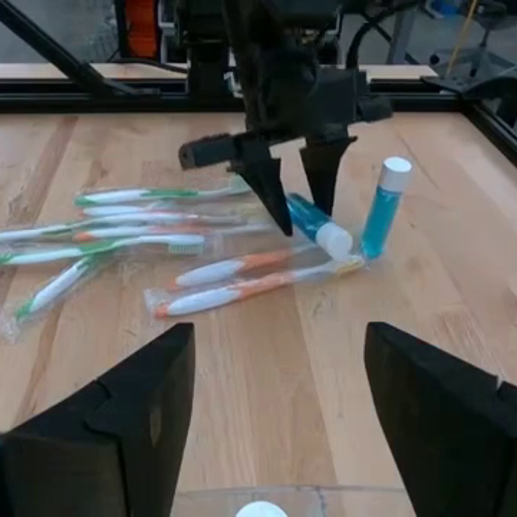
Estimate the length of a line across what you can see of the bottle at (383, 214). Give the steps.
Physical size ≈ 9.1 cm
Endpoints: (370, 258), (400, 158)
Size in the image = √((400 − 370)² + (258 − 158)²) = 104 px
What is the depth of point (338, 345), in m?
0.343
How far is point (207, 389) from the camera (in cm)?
31.2
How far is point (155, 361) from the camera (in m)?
0.082
